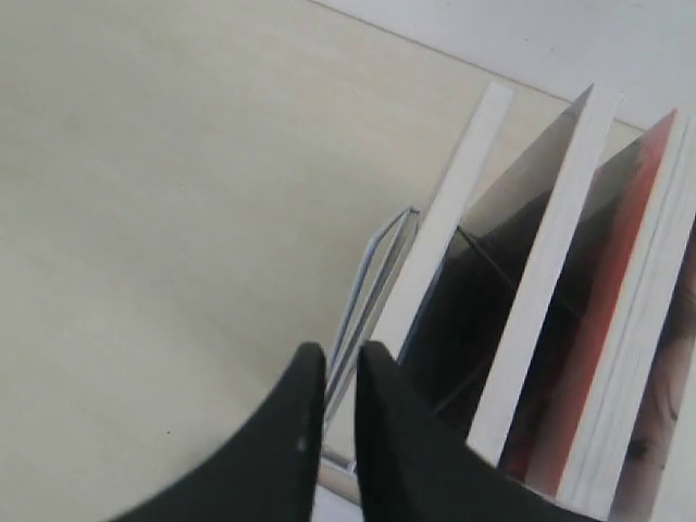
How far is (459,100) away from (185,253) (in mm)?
252

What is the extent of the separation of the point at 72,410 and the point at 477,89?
0.39 m

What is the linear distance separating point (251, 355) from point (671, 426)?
273 mm

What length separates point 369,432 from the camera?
10.0 cm

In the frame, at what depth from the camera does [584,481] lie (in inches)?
6.24

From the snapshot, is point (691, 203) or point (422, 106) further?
point (422, 106)

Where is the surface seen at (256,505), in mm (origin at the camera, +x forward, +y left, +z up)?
(61, 10, -30)

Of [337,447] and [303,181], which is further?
[303,181]

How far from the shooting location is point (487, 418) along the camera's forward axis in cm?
16.6

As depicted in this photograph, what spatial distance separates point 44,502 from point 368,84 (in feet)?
1.26

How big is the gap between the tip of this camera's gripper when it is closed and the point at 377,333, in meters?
0.06

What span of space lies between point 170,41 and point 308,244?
8.71 inches

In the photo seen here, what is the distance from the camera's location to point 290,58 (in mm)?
460

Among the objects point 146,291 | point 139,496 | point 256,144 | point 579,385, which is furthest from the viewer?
point 256,144

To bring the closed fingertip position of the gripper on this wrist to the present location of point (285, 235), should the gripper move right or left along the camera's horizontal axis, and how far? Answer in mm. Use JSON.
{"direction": "left", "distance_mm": 46}

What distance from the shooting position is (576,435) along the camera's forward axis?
163 millimetres

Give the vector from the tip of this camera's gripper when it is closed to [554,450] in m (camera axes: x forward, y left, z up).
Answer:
(0.051, -0.066, -0.036)

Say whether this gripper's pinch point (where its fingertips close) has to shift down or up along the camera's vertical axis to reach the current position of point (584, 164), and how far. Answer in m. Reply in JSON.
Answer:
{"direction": "up", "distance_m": 0.058}

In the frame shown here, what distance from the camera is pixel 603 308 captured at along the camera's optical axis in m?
0.18

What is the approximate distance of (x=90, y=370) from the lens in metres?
0.38

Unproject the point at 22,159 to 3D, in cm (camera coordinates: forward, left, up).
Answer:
(43.1, 25.8, 6.3)

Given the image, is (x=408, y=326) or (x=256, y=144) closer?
(x=408, y=326)

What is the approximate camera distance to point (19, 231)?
41.2 centimetres

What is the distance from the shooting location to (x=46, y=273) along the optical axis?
401 mm

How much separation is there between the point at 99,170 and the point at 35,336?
5.25 inches

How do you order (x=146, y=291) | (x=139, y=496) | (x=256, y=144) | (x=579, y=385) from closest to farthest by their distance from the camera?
(x=579, y=385) < (x=139, y=496) < (x=146, y=291) < (x=256, y=144)

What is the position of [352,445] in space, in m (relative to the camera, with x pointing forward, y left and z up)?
(0.175, -0.002, -0.067)
